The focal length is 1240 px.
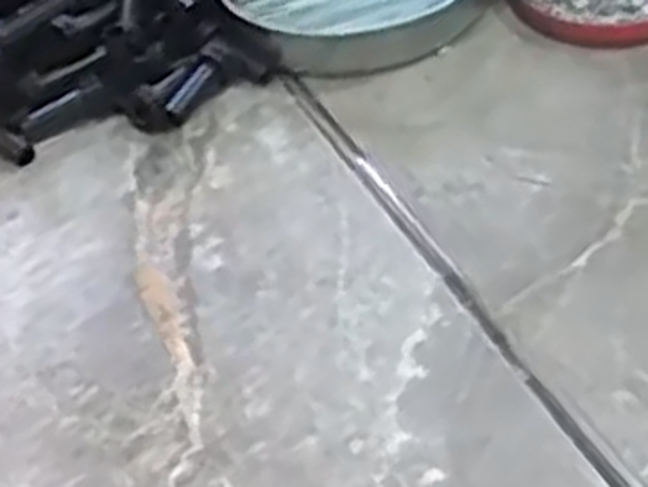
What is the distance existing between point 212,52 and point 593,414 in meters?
0.224

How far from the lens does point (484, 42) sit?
0.544m

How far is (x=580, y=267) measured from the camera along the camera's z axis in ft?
1.513

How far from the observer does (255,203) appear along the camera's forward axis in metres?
0.487

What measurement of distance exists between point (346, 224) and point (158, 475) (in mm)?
125

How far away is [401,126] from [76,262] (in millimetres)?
145

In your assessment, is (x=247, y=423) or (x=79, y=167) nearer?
(x=247, y=423)

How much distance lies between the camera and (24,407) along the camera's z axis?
429 mm

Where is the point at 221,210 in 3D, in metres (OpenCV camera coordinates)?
(-0.041, -0.013, 0.485)

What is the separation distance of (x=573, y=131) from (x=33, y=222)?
8.66 inches

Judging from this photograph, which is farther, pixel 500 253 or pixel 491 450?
pixel 500 253

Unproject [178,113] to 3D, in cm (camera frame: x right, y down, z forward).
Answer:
(-6.1, -5.4, 51.6)

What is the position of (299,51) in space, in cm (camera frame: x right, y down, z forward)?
(-1.1, -8.4, 53.7)

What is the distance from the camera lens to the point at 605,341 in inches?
17.28

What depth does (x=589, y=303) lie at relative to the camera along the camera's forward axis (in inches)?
17.75

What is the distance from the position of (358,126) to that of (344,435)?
14.8 centimetres

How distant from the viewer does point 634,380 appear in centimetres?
42.6

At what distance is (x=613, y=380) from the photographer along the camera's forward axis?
16.78 inches

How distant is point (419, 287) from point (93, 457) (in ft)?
0.434

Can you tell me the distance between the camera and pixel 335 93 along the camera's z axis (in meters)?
0.527
